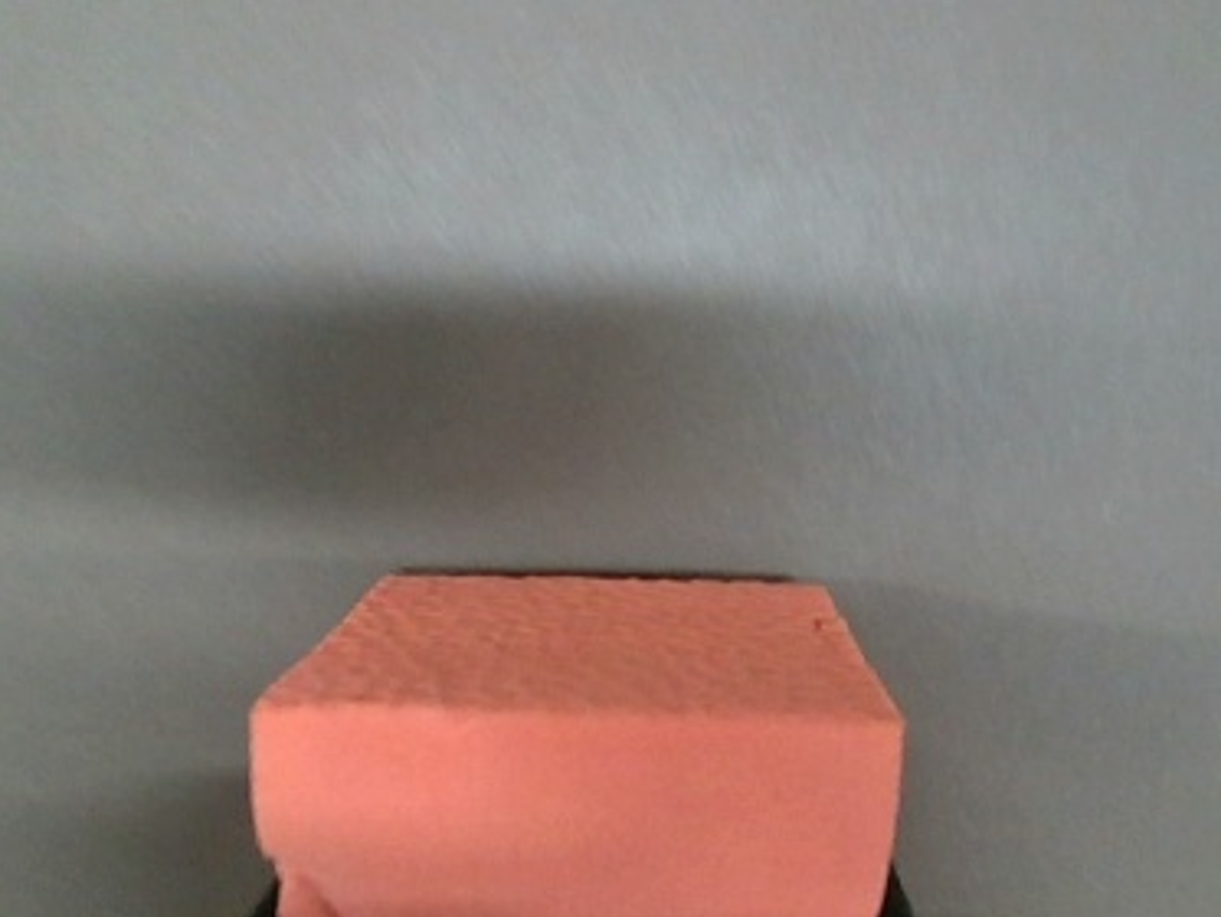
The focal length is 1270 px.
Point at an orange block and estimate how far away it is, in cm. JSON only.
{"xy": [581, 813], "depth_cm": 11.2}
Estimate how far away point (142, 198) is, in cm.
16.3
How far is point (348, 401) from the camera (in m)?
0.166
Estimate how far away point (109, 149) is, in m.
0.162
